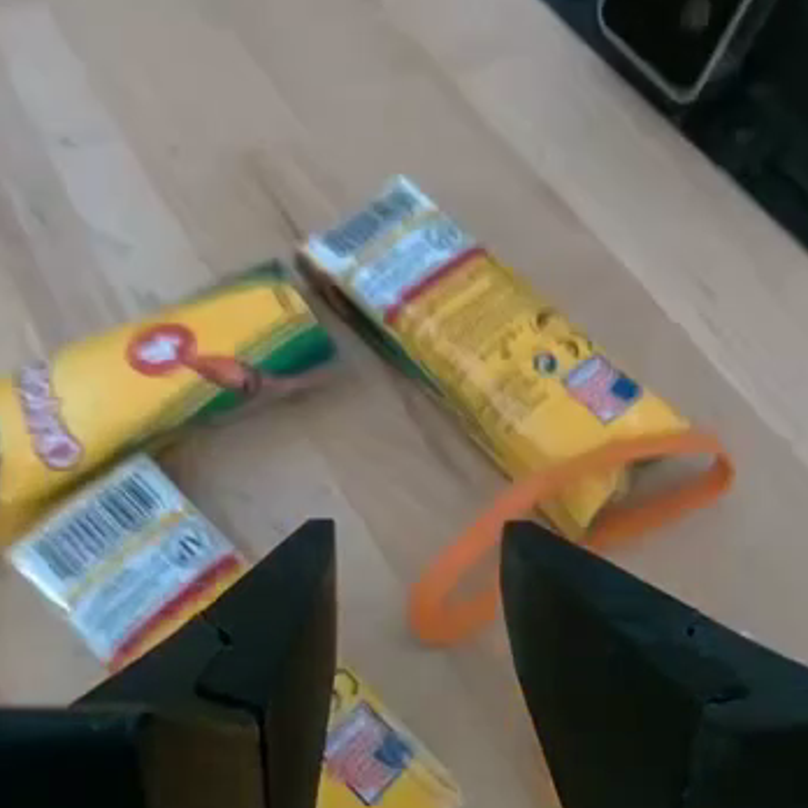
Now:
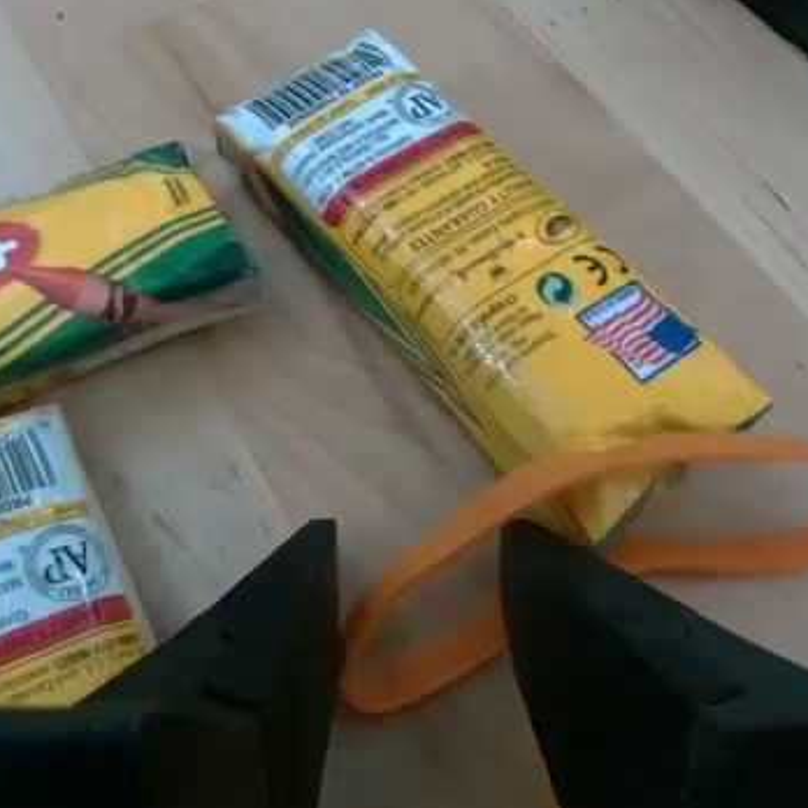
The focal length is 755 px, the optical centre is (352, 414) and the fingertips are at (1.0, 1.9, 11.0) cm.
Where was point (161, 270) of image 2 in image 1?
[279, 357]
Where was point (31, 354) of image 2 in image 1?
[195, 415]
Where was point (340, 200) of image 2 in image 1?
[395, 308]
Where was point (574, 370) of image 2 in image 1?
[561, 418]
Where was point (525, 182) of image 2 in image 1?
[520, 290]
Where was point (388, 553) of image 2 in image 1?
[436, 544]
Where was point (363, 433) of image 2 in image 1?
[414, 462]
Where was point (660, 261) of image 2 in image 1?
[618, 335]
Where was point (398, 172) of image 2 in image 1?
[433, 287]
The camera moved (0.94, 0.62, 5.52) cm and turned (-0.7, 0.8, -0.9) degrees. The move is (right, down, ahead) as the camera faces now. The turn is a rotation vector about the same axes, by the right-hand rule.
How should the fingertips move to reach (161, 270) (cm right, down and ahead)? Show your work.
In image 1: (279, 357)
Lens distortion: small
With the camera's turn undone = (279, 357) rotated by (0.7, -0.8, 0.9) degrees = (269, 346)
Shift in x = 269 − 161 = 108 px
Pixels from centre = 269 − 352 = -83 px
Depth = (focal length × move right − pixels from centre × move ahead) / shift = (755 × 0.94 − (-83) × 5.52) / 108 = (709.7 − (-458.16)) / 108 = 1167.86 / 108 = 10.8 cm
Right of the camera = (x − centre x) × depth / focal length = (161 − 352) × 10.8 / 755 = -2.7 cm
Down from the camera = (y − centre y) × depth / focal length = (270 − 414) × 10.8 / 755 = -2.1 cm
Offset = (right, down, depth) − fingertips = (-2.7, -2.1, 10.8) − (1.0, 1.9, 11.0) = (-3.7, -4.0, -0.2) cm
Between the fingers? no
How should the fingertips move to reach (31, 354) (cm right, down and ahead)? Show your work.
In image 1: (195, 415)
Lens distortion: small
With the camera's turn undone = (195, 415) rotated by (0.7, -0.8, 0.9) degrees = (184, 403)
Shift in x = 184 − 31 = 153 px
Pixels from centre = 184 − 352 = -168 px
Depth = (focal length × move right − pixels from centre × move ahead) / shift = (755 × 0.94 − (-168) × 5.52) / 153 = (709.7 − (-927.36)) / 153 = 1637.06 / 153 = 10.7 cm
Right of the camera = (x − centre x) × depth / focal length = (31 − 352) × 10.7 / 755 = -4.5 cm
Down from the camera = (y − centre y) × depth / focal length = (354 − 414) × 10.7 / 755 = -0.9 cm
Offset = (right, down, depth) − fingertips = (-4.5, -0.9, 10.7) − (1.0, 1.9, 11.0) = (-5.5, -2.8, -0.3) cm
Between the fingers? no
